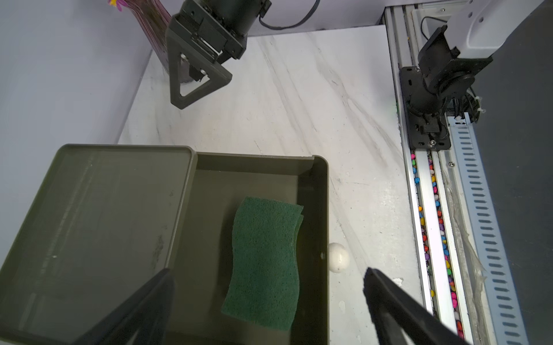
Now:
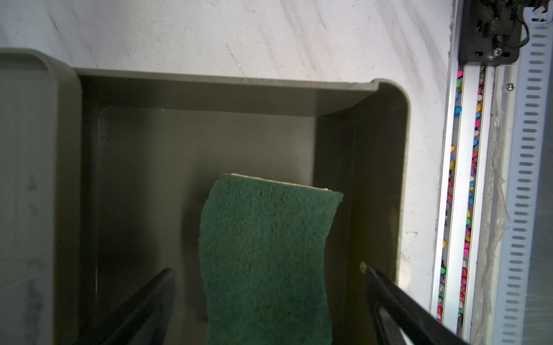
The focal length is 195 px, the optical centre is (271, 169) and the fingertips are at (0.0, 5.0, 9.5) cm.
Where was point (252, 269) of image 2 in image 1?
[257, 240]
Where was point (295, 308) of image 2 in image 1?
[278, 264]
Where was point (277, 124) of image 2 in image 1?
[277, 179]
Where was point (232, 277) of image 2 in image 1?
[247, 245]
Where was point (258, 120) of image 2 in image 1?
[267, 177]
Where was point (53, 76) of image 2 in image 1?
[192, 156]
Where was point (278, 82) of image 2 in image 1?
[272, 156]
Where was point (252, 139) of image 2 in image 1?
[263, 186]
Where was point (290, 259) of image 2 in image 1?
[276, 237]
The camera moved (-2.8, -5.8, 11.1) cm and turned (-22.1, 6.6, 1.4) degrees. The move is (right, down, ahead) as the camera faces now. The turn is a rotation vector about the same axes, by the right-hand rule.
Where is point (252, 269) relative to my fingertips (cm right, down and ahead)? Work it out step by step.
Match in image 1: (257, 240)
Lens distortion: small
Corrected for the turn = (257, 240) rotated by (22.1, -6.6, -1.4) degrees = (236, 163)
Parallax in y = 163 - 269 = -106 px
Pixels from centre = 163 - 169 = -6 px
Depth = (focal length * move down - pixels from centre * move ahead) / parallax = (195 * (-5.8) - (-6) * 11.1) / (-106) = (-1131 - (-66.6)) / (-106) = -1064.4 / (-106) = 10.0 cm
Right of the camera: about -1.0 cm
Down from the camera: about 4.8 cm
From the fingertips = (right, down, depth) - fingertips = (-1.0, 4.8, 10.0) - (0.0, 5.0, 9.5) = (-1.0, -0.2, 0.5) cm
Would closing now pinch that exact spot? maybe
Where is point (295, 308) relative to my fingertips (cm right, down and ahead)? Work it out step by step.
Match in image 1: (278, 264)
Lens distortion: small
Corrected for the turn = (278, 264) rotated by (22.1, -6.6, -1.4) degrees = (257, 182)
Parallax in y = 182 - 308 = -126 px
Pixels from centre = 182 - 169 = 13 px
Depth = (focal length * move down - pixels from centre * move ahead) / parallax = (195 * (-5.8) - 13 * 11.1) / (-126) = (-1131 - 144.3) / (-126) = -1275.3 / (-126) = 10.1 cm
Right of the camera: about 1.2 cm
Down from the camera: about 6.8 cm
From the fingertips = (right, down, depth) - fingertips = (1.2, 6.8, 10.1) - (0.0, 5.0, 9.5) = (1.2, 1.8, 0.6) cm
Would closing now pinch that exact spot? no
